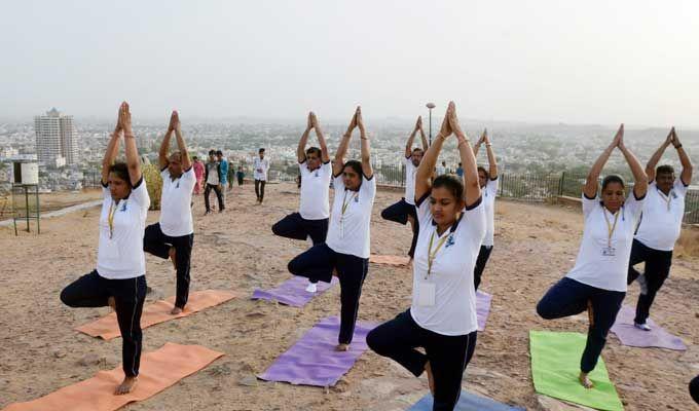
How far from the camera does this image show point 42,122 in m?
39.3

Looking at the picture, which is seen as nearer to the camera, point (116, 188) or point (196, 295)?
point (116, 188)

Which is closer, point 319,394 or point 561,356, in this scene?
point 319,394

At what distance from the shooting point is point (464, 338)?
342cm

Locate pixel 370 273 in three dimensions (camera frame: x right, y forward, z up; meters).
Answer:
(0.34, 9.16, -1.11)

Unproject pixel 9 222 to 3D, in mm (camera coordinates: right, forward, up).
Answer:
(-8214, 13641, -410)

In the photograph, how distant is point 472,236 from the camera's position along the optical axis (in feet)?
11.0

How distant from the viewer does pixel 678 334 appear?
22.3ft

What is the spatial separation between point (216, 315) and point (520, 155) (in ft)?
139

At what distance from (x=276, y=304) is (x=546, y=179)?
57.9 ft

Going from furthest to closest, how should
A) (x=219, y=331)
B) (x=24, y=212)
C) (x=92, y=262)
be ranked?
(x=24, y=212)
(x=92, y=262)
(x=219, y=331)

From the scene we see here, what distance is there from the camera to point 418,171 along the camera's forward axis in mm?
3701

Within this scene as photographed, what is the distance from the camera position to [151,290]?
782 centimetres

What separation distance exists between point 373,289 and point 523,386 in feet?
11.2

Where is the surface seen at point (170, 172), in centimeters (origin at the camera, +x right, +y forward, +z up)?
(-211, 662, 39)

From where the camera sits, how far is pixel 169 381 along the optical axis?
495 cm

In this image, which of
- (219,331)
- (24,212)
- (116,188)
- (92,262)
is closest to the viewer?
(116,188)

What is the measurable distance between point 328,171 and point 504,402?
368 centimetres

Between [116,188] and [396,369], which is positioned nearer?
[116,188]

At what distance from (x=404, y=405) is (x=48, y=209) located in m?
16.4

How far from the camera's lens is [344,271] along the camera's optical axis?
5516mm

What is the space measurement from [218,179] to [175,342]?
9471 millimetres

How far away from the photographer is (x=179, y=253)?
6676 millimetres
